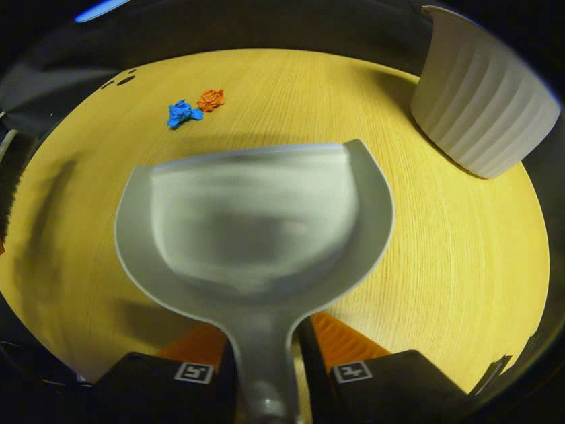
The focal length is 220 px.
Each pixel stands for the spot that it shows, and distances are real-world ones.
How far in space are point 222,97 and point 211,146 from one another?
0.096 m

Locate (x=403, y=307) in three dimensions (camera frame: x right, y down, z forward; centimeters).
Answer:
(10.0, 8.6, 13.9)

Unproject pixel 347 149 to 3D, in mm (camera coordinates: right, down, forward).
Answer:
(62, -67, 189)

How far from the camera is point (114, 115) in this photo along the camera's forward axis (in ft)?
0.827

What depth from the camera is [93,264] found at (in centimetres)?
14.5

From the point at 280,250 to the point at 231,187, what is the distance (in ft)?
0.248

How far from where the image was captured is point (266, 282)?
0.152 meters

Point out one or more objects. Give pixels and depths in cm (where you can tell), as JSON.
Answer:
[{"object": "white ribbed garbage bin", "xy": [481, 120]}, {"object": "dustpan", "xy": [253, 221], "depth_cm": 17.3}, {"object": "tabletop", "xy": [458, 241]}]

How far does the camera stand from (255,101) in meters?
0.245

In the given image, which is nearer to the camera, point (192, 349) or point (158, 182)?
point (192, 349)

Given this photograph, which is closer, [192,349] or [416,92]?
[192,349]

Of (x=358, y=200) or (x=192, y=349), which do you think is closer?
(x=192, y=349)

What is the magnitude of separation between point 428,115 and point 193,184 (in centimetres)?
29.2

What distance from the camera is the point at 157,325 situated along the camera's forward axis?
128mm

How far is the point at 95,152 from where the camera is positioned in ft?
0.695

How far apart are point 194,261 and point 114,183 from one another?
149mm

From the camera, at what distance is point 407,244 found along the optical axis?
164 mm

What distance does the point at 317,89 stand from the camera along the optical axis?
26.5cm
